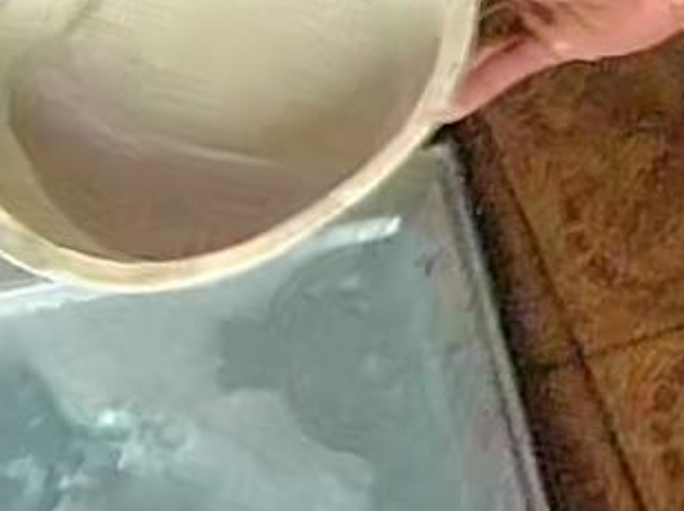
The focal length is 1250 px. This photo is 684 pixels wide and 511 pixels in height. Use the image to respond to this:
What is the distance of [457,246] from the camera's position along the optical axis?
609mm

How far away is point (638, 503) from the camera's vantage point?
1.929ft

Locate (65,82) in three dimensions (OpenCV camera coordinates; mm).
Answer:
(-130, -81, 587)

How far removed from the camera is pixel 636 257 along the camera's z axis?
2.046 ft

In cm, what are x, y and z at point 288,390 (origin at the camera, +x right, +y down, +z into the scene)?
(-2.5, 6.4, 60.0)

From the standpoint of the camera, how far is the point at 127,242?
55.6 cm

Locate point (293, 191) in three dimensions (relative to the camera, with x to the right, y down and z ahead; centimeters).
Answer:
(-2.2, -2.9, 56.3)

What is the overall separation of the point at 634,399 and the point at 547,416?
0.142ft

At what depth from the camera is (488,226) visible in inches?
24.57

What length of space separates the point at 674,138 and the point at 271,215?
0.219 metres

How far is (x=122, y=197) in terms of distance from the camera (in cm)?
56.6

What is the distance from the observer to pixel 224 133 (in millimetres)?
583

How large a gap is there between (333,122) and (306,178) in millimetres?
30

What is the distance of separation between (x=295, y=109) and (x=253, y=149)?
0.090 feet

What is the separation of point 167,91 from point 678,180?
26.2 cm

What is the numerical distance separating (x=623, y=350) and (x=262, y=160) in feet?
0.653

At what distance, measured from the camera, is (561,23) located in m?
0.492

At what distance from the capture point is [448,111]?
1.637 ft
